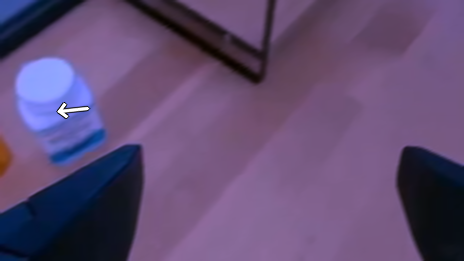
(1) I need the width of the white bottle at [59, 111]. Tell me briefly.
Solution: I'd put it at 49 mm.
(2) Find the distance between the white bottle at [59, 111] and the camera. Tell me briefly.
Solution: Roughly 319 mm from the viewpoint.
